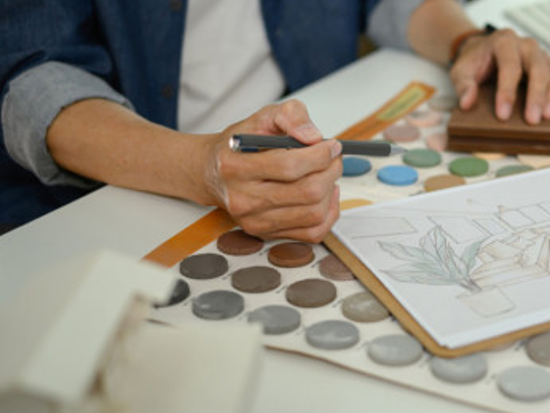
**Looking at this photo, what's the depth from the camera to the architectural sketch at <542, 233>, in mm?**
948 millimeters

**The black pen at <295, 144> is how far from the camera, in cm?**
95.9 centimeters

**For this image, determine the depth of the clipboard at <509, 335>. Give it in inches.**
33.2 inches

